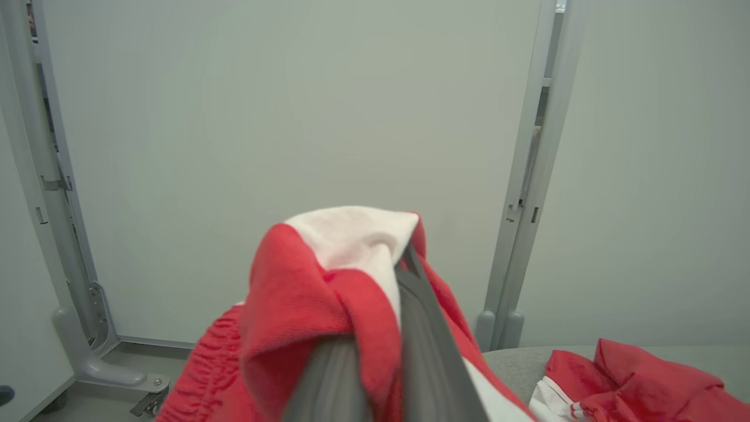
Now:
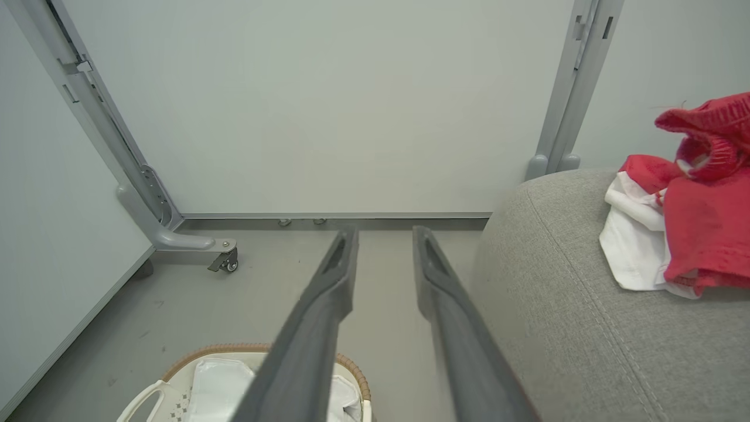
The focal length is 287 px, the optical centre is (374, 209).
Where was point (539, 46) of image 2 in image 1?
[480, 223]
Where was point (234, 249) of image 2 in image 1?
[165, 389]
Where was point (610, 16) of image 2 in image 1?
[536, 207]
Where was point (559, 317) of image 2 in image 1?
out of view
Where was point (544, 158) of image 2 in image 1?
[491, 314]
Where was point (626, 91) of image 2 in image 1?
[555, 262]
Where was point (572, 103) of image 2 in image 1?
[512, 269]
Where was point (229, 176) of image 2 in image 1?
[182, 303]
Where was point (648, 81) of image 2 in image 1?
[572, 256]
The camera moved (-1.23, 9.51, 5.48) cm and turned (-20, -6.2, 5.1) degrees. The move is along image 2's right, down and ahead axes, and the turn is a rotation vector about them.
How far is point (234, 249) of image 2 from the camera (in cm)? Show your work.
Match in image 1: (165, 389)
Lens distortion: too large to triangulate
Depth by eye ≈ 72.3 cm
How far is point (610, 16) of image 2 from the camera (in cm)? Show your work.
Match in image 1: (536, 207)
Lens distortion: too large to triangulate
Depth by eye ≈ 47.9 cm
